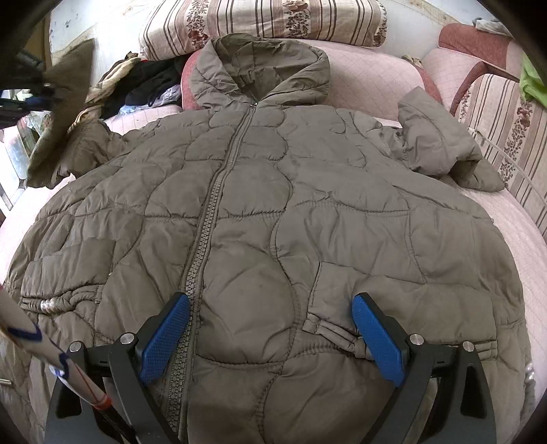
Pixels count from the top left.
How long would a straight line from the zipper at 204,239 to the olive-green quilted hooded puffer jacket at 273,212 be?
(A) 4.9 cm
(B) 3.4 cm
A

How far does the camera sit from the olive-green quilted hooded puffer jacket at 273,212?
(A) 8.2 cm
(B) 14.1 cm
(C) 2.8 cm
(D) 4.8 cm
B

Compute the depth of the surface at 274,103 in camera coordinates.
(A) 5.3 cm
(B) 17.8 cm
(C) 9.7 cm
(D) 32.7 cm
D

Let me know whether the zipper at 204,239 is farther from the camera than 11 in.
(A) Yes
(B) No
B

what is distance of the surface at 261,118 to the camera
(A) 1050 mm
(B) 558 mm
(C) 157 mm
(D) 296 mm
D

